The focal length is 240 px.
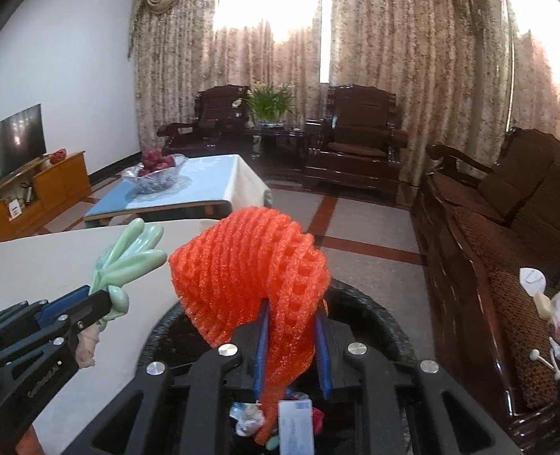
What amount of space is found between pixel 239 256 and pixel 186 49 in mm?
3671

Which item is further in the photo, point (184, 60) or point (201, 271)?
point (184, 60)

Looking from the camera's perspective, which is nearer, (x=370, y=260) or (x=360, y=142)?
(x=370, y=260)

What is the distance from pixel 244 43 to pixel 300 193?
203.6 centimetres

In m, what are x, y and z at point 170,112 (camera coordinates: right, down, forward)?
(-1.637, -1.728, 3.019)

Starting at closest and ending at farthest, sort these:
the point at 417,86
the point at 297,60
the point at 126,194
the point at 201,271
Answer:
1. the point at 201,271
2. the point at 126,194
3. the point at 417,86
4. the point at 297,60

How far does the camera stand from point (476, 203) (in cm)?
106.0

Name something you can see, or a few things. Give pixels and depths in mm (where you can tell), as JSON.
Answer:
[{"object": "dark wooden sofa", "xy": [525, 227]}, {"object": "orange foam fruit net", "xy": [247, 272]}, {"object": "glove", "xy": [131, 251], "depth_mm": 168}]

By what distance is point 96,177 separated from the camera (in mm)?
2759

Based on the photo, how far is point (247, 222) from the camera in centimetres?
12.6

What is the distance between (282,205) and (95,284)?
1687 millimetres

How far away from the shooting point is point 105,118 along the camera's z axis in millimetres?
2640

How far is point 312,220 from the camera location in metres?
1.609

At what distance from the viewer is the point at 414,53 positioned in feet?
5.614

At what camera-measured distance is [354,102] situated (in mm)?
2116

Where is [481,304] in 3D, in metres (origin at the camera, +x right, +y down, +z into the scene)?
(0.580, 0.213, 0.482)

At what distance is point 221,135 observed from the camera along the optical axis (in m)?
2.234

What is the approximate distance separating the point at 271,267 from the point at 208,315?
0.053 meters
